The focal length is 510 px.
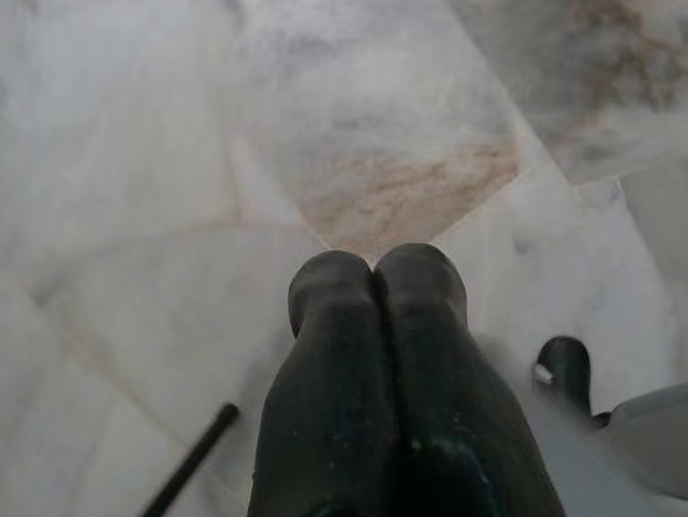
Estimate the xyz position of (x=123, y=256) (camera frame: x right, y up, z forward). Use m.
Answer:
(-0.276, 0.003, 0.626)

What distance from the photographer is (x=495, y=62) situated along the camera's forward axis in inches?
25.31

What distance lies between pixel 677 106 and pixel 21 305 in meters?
0.875

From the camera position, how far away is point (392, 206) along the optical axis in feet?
2.079

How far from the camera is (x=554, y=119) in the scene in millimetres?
645

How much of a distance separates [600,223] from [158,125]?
1.881 ft

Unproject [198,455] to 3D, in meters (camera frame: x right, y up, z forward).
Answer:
(-0.161, -0.219, 0.558)

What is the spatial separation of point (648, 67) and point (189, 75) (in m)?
0.593

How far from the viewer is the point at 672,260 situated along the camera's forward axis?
0.649m

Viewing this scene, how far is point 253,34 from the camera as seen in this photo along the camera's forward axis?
2.075ft

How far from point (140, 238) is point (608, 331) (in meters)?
0.601

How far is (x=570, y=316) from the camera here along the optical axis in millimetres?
641

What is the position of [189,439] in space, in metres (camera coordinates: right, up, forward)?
(-0.195, -0.227, 0.631)

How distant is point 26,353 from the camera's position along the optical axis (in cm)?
62.3

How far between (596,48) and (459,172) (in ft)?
0.806

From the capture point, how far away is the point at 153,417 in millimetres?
629

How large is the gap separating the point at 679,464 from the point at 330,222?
41.8cm

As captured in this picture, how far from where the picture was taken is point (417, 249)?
0.098 metres
